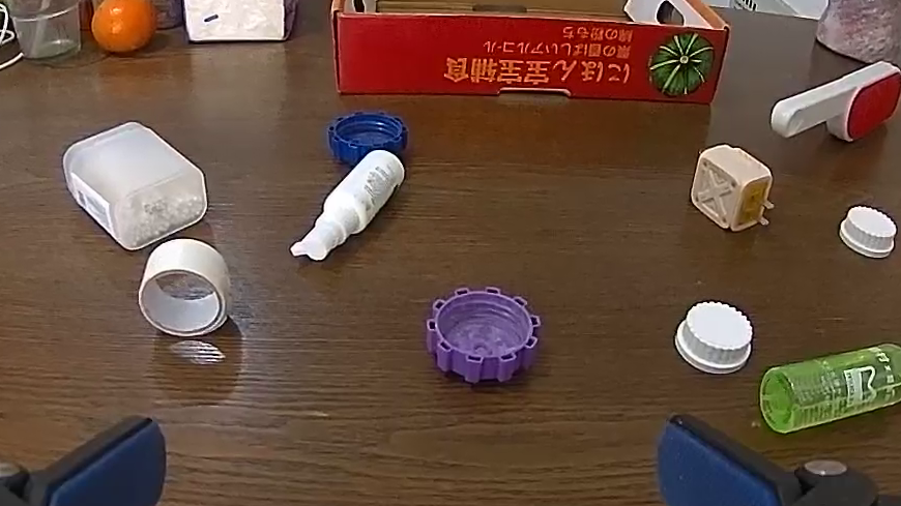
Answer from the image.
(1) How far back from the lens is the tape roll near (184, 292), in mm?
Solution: 381
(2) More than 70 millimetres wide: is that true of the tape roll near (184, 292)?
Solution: No
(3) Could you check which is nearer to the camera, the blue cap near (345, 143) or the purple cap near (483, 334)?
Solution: purple cap
